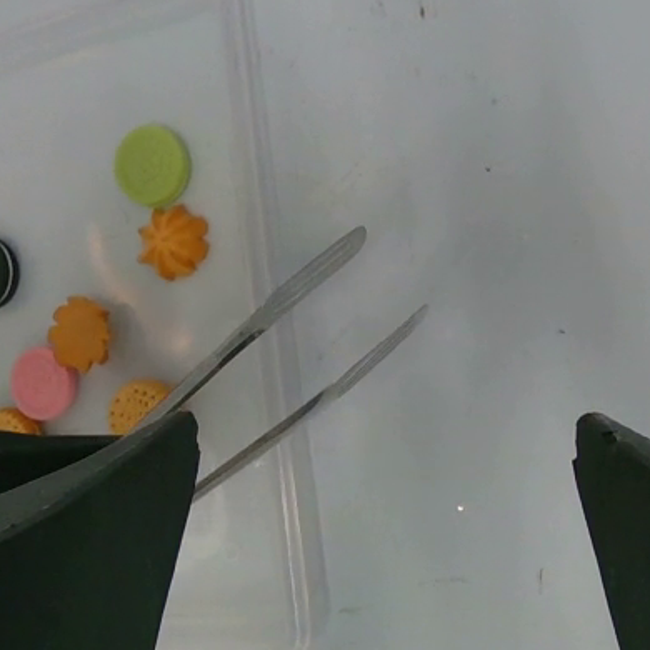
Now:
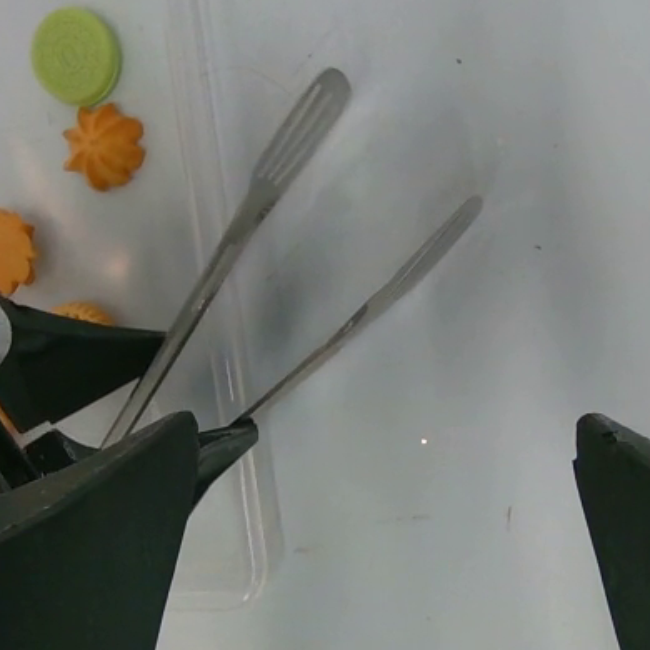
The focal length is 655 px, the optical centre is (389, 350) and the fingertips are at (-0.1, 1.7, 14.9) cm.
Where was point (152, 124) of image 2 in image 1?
[216, 222]
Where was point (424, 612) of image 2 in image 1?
out of view
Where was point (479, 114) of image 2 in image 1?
[506, 213]
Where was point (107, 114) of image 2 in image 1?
[177, 214]
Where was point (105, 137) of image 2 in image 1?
[175, 234]
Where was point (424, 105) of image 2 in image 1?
[457, 207]
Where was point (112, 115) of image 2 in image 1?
[181, 216]
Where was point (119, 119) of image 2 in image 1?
[187, 218]
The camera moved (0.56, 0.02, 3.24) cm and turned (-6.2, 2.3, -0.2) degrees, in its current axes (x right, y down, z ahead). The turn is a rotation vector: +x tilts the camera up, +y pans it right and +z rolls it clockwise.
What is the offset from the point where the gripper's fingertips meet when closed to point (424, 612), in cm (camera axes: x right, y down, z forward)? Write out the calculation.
Match in image 1: out of view, so can't triangulate
Depth by eye ≈ 31.1 cm
Right of the camera = (x - centre x) · depth / focal length = (424 - 389) · 31.1 / 655 = 1.7 cm
Down from the camera = (y - centre y) · depth / focal length = (612 - 350) · 31.1 / 655 = 12.4 cm
From the fingertips = (right, down, depth) - fingertips = (1.7, 12.4, 31.1) - (-0.1, 1.7, 14.9) = (1.8, 10.7, 16.2) cm
Would closing now pinch that exact spot? no
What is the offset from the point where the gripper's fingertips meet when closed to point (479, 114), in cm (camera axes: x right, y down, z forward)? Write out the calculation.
Match in image 1: (506, 213)
Lens distortion: small, but the shift is too small to rely on once the turn is undone
Depth by eye ≈ 28.0 cm
Right of the camera = (x - centre x) · depth / focal length = (479 - 389) · 28.0 / 655 = 3.8 cm
Down from the camera = (y - centre y) · depth / focal length = (114 - 350) · 28.0 / 655 = -10.1 cm
From the fingertips = (right, down, depth) - fingertips = (3.8, -10.1, 28.0) - (-0.1, 1.7, 14.9) = (3.9, -11.8, 13.1) cm
Would closing now pinch that exact spot? no
